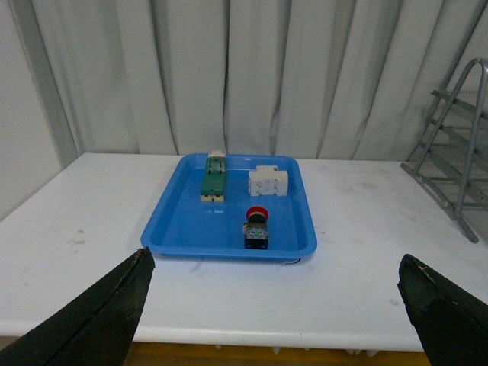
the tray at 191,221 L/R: left
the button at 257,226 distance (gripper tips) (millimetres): 380
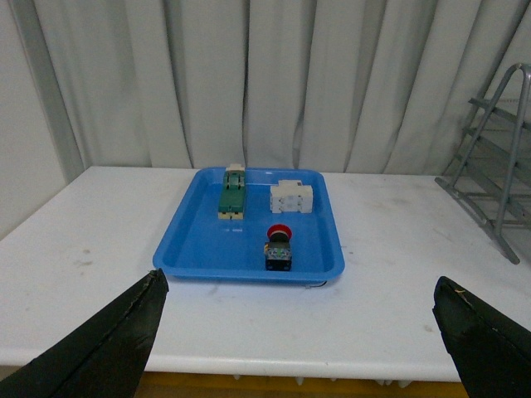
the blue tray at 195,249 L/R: left
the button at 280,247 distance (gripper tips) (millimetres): 373
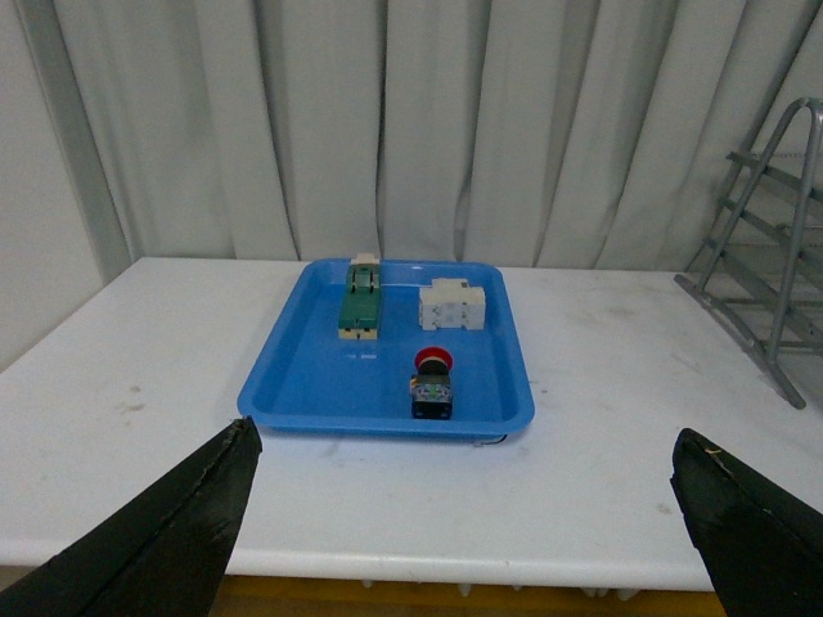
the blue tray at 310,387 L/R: left
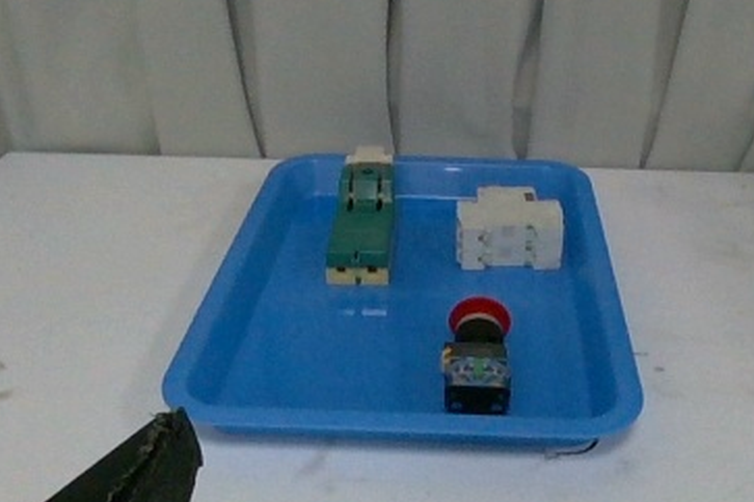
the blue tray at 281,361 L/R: left
